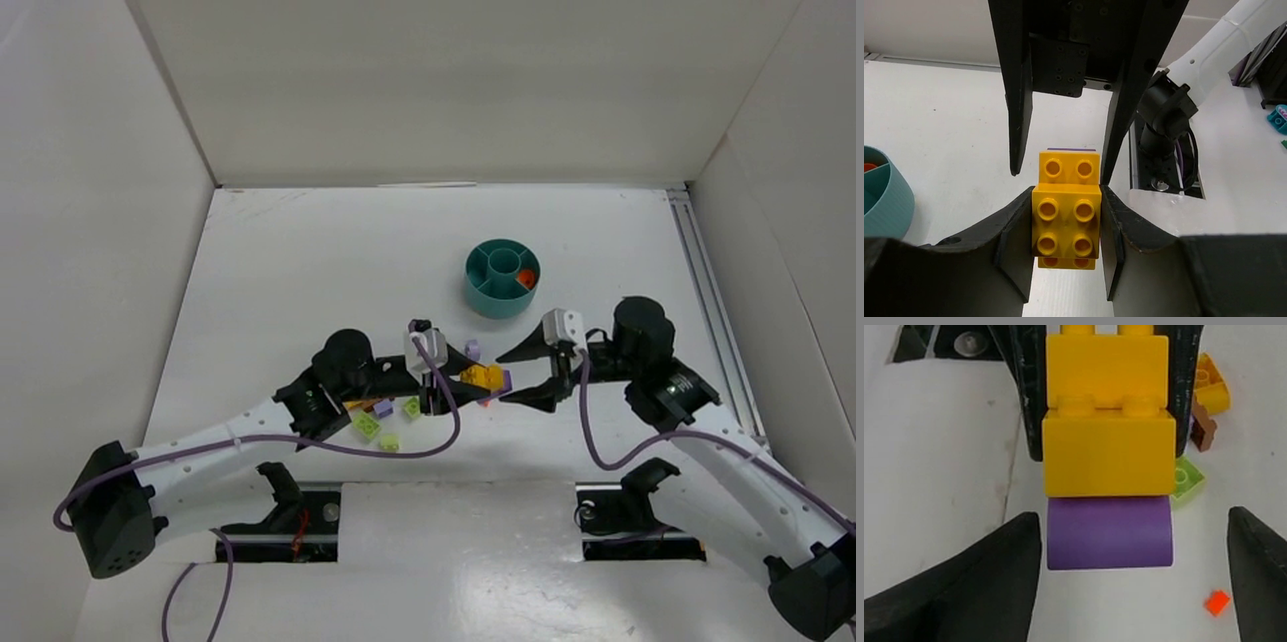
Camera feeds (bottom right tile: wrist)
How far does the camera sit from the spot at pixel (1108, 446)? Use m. Somewhere near 0.125 m.
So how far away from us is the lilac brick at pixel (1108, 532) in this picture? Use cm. It's roughly 13.1 cm from the lens.
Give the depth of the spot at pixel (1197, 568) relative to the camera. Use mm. It's 378 mm away.
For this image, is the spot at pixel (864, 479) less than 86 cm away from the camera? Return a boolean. true
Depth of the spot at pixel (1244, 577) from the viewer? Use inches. Roughly 4.6 in from the viewpoint.
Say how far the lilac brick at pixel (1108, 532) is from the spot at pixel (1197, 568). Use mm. The distance is about 265 mm.
